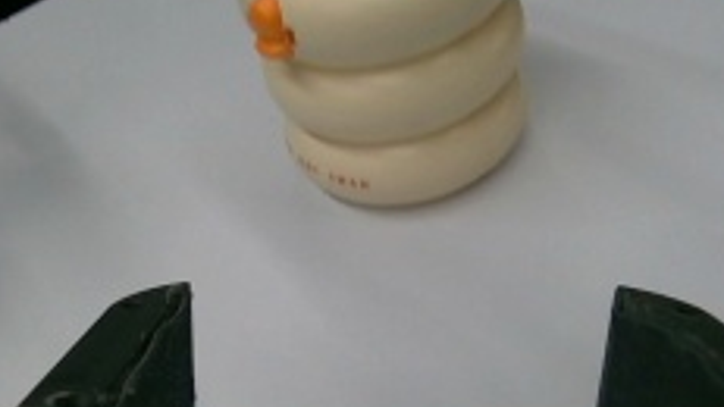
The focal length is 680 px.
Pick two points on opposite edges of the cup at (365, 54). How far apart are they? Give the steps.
Actual size ~ 9.4 cm
Opposite edges: (262, 56), (523, 51)
Apparent size = sqrt((523 - 262)**2 + (56 - 51)**2) = 261 px
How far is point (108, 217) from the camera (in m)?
0.321
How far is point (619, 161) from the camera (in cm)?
26.6
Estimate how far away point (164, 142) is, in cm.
35.1
